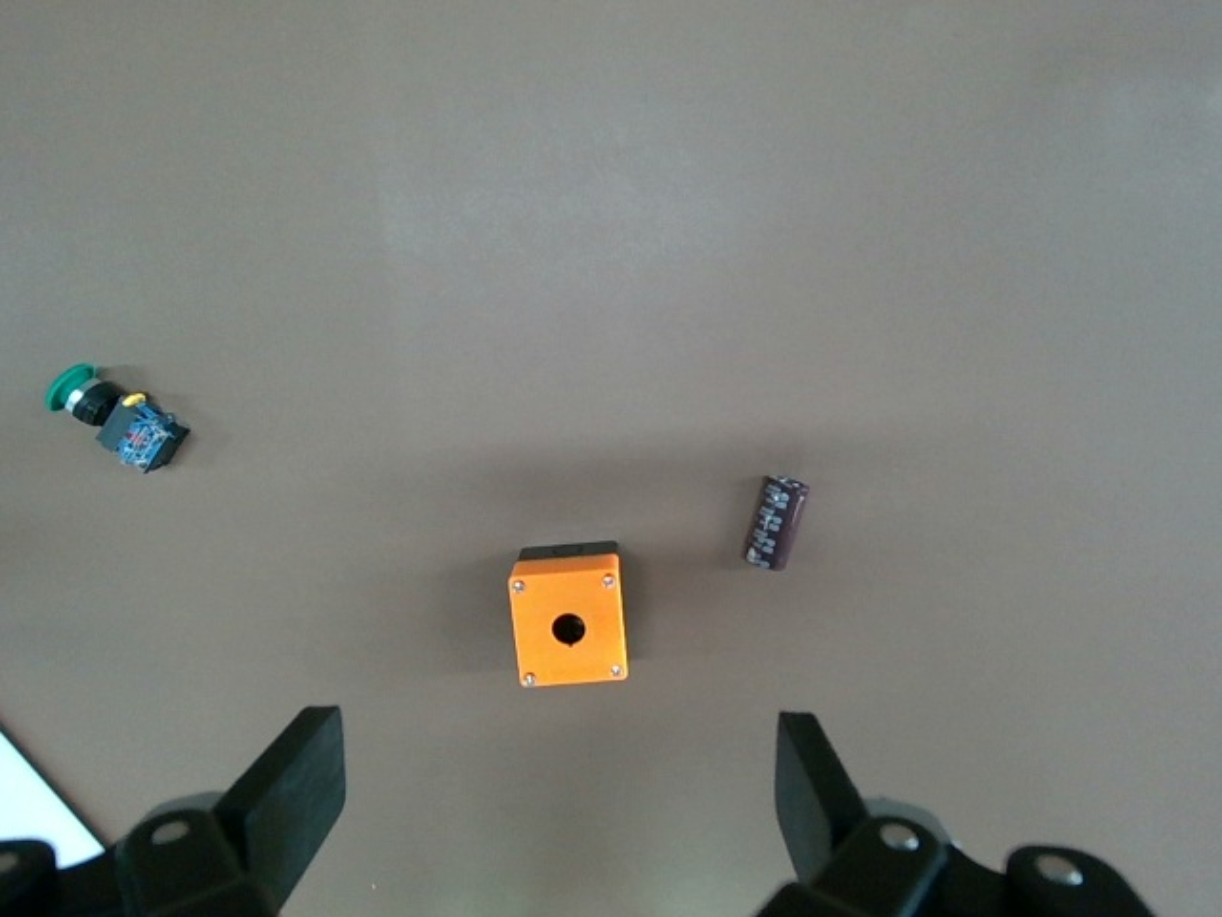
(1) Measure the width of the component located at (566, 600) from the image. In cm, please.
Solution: about 7.1 cm
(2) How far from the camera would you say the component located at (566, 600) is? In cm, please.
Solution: about 48.0 cm
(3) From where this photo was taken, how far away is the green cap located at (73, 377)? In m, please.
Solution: about 0.483 m
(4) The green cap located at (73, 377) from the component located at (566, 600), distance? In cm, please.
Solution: about 35.7 cm
